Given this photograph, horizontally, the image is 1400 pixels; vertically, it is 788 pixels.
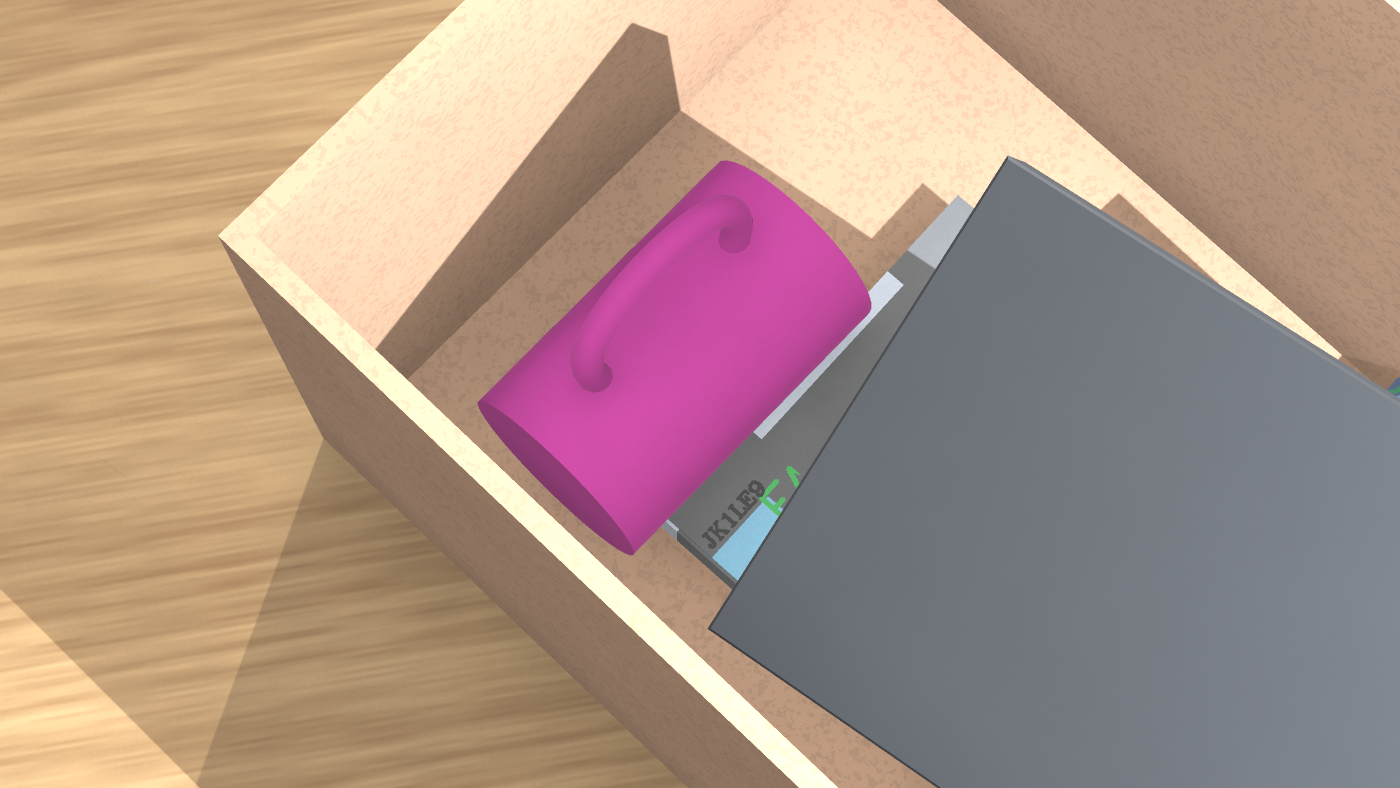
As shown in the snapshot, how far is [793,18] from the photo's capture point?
945 mm

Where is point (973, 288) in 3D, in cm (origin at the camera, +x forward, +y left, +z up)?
(70.8, -7.0, 2.7)

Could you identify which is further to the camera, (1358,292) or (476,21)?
(1358,292)

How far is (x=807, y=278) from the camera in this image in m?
0.856

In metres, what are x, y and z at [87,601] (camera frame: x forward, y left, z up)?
(0.896, 0.199, -0.067)

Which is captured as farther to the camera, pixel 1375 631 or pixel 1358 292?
pixel 1358 292

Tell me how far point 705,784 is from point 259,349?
0.216m

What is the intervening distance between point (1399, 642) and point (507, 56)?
0.922ft

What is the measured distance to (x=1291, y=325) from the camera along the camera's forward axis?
0.920 m

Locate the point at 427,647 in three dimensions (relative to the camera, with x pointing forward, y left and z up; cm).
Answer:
(89.3, 8.8, -8.2)

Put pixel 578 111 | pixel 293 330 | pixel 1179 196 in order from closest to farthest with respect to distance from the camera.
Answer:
1. pixel 293 330
2. pixel 578 111
3. pixel 1179 196

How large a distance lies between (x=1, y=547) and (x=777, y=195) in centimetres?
27.9

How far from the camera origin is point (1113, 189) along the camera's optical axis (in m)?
0.931

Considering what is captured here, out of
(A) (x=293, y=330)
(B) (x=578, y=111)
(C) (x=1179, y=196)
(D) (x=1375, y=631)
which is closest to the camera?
(D) (x=1375, y=631)

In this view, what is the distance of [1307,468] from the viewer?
0.688 metres

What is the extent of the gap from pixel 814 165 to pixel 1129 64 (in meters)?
0.119

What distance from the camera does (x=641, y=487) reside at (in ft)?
2.772

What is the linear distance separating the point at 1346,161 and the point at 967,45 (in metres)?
0.177

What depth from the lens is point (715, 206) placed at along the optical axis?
826 millimetres

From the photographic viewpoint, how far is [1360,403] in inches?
26.94

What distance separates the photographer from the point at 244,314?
36.23 inches

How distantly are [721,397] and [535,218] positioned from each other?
0.093 m
